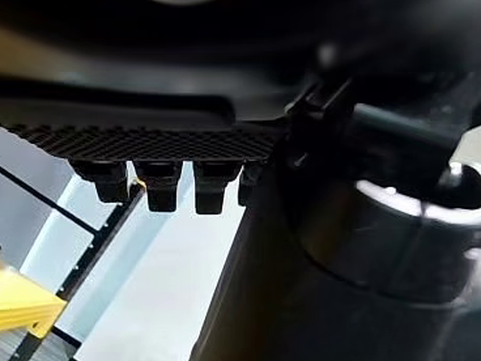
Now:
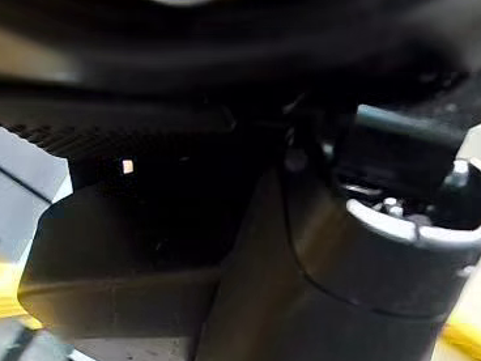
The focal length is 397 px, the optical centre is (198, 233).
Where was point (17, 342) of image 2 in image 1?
[19, 349]
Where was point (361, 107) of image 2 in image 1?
on the gripper
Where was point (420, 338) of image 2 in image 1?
on the gripper
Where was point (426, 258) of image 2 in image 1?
on the gripper
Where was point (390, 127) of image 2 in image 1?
on the gripper
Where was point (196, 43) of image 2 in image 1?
on the gripper
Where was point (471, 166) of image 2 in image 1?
on the gripper
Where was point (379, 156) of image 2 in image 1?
on the gripper
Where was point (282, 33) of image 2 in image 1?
on the gripper
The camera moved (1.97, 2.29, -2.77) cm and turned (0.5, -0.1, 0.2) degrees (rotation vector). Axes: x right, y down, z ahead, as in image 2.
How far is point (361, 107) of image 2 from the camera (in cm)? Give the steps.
Same point in image 1: it moves with the camera, so can't triangulate
Depth by eye ≈ 5.7 cm
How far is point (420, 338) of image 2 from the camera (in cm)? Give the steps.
Same point in image 1: it moves with the camera, so can't triangulate
Depth by eye ≈ 6.5 cm
